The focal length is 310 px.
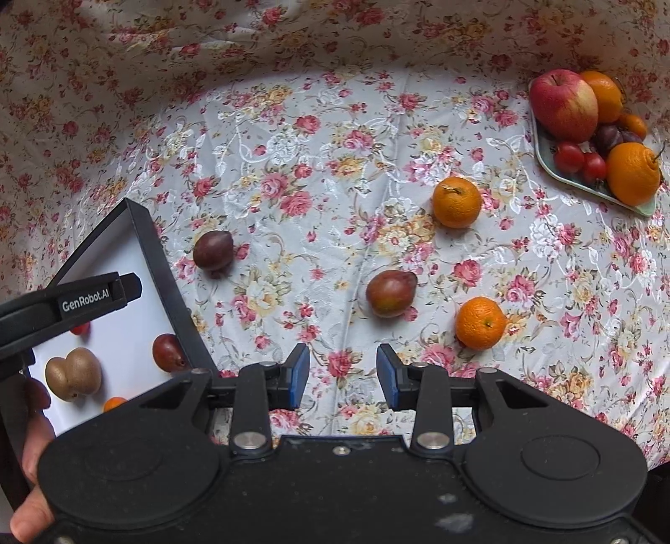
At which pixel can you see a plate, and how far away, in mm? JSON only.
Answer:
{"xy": [586, 184], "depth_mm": 241}

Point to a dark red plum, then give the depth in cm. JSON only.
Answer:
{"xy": [168, 352], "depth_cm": 23.4}

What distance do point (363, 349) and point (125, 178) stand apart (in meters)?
0.351

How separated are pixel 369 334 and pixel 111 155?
417 millimetres

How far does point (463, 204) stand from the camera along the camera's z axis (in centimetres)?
22.6

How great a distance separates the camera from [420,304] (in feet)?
0.816

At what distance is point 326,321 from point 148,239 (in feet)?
0.611

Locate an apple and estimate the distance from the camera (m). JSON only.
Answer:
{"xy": [563, 105], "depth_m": 0.202}

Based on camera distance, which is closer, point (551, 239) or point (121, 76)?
point (551, 239)

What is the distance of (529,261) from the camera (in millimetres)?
243

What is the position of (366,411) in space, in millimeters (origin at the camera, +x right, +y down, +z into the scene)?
(19, 113, 238)

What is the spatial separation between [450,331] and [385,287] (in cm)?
7.0

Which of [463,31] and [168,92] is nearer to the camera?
[463,31]

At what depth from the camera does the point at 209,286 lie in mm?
271

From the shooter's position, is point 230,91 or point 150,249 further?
point 230,91

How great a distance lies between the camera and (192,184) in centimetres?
29.3

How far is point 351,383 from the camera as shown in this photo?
24.3 centimetres

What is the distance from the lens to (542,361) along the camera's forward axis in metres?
0.227

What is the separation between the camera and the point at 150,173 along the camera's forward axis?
305 millimetres

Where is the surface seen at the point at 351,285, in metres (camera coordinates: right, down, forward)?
(0.006, 0.010, 0.257)
